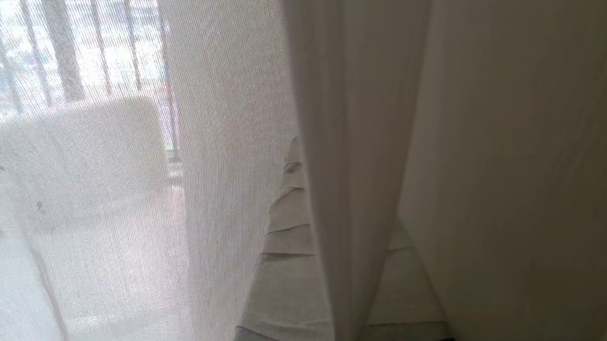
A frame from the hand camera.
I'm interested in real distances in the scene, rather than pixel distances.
> For the log: distance between the spot at pixel (110, 165) and the spot at pixel (102, 211)? Roughly is fine.
Looks like 0.2m.
> Next, the distance between the spot at pixel (157, 162) and the spot at pixel (85, 216). Roughly is fine.
Best guess: 0.3m.
> Estimate depth: the spot at pixel (134, 164). Roughly is fine.
It's 1.7m away.
> What distance is the spot at pixel (110, 165) from the camera at? Roughly is fine.
I'd estimate 1.6m.
> How much distance separates the camera from the spot at pixel (102, 211)? Roughly is fine.
Roughly 1.6m.
> Looking at this photo, what's the depth of the spot at pixel (157, 162)? Roughly is fine.
1.7m.
